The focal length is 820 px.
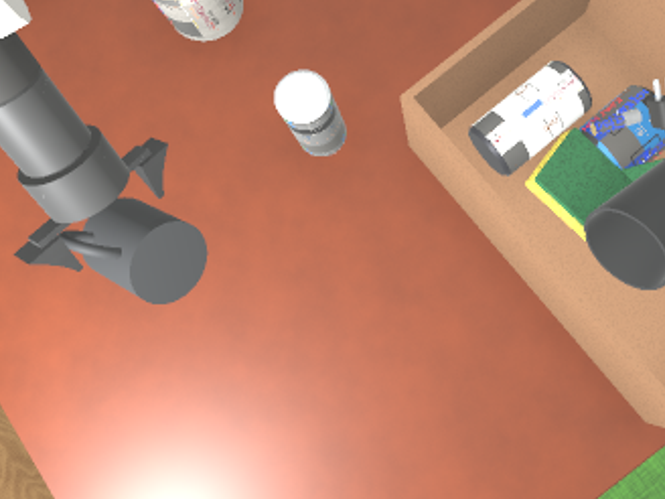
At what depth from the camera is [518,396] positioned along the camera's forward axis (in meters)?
0.842

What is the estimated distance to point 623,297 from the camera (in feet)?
2.745

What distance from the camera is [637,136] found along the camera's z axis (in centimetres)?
78.5

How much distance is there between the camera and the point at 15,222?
0.944 m

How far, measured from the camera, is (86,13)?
969mm

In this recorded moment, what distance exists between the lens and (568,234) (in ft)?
2.801

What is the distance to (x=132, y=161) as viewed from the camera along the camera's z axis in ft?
2.377

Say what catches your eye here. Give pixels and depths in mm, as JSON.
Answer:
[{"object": "can", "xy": [530, 118], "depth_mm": 811}]

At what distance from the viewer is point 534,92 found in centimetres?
81.6
